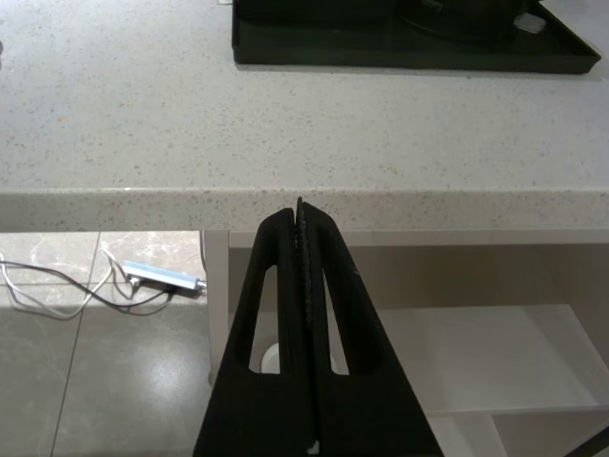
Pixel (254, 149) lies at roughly 35 cm from the camera.
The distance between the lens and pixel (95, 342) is 116 cm.
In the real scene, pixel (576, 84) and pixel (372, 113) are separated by 20 cm, point to point.
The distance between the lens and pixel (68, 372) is 110 cm.
